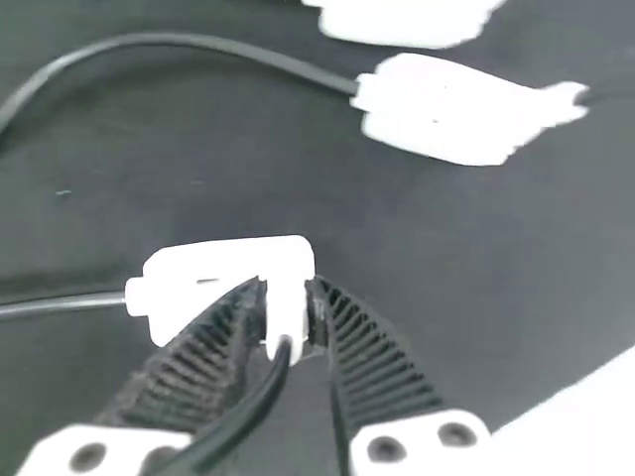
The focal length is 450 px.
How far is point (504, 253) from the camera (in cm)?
21.5
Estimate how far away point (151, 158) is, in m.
0.147
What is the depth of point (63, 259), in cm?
14.2
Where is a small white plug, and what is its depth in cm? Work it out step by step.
Position in the image: (442, 109)
Endpoints: (458, 164), (475, 70)
Span in the image = sqrt((475 - 458)^2 + (164 - 70)^2) = 96 px
Physical span: about 3.6 cm
Distance = focal length * physical span / span in the image = 450 * 3.6 / 96 = 16.9 cm
